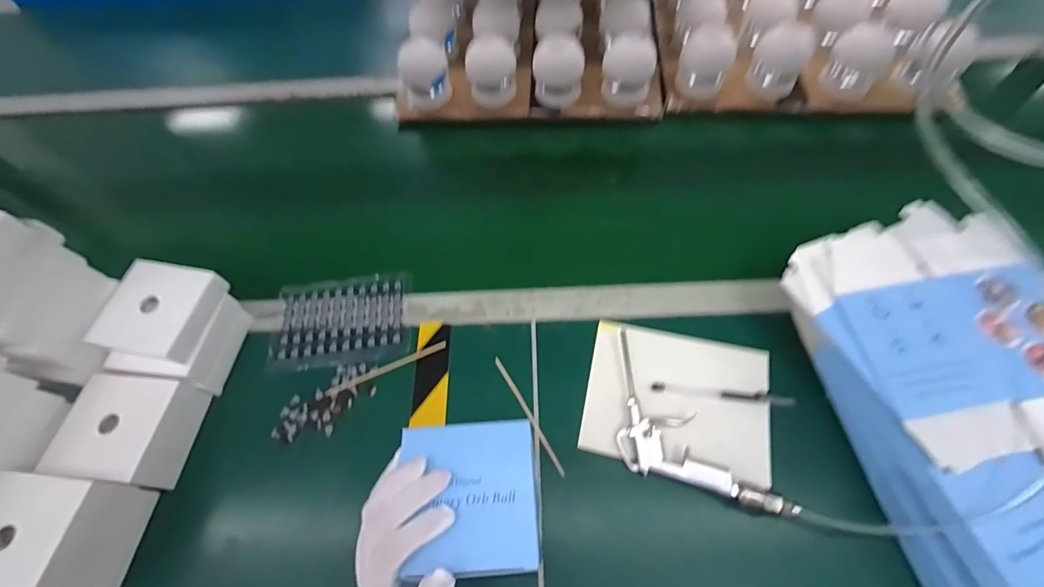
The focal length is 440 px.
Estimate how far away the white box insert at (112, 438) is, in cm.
47.4
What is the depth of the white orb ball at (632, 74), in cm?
66.6
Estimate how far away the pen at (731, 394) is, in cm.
47.4
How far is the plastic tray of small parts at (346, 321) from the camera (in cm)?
55.0
